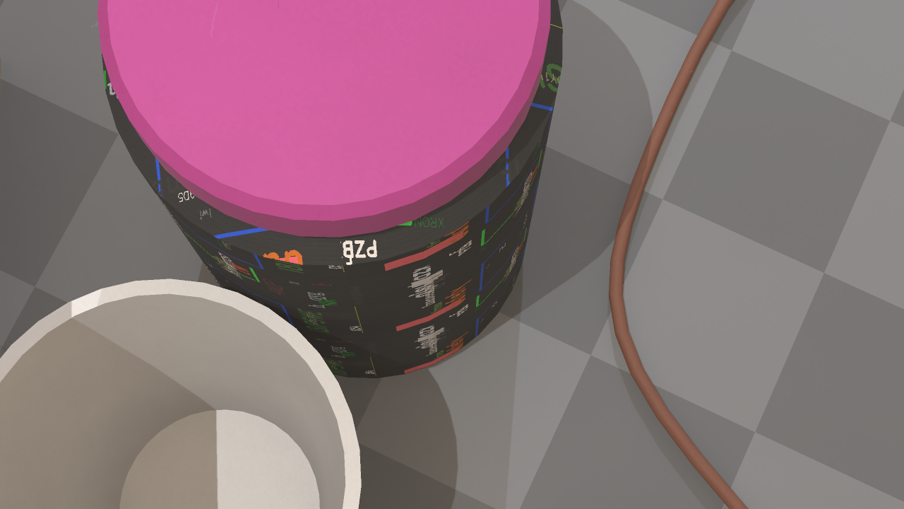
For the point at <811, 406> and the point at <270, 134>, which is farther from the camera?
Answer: Probably the point at <811, 406>.
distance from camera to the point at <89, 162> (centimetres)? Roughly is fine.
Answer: Around 41 cm.
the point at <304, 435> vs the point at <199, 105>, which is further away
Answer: The point at <304, 435> is the more distant one.
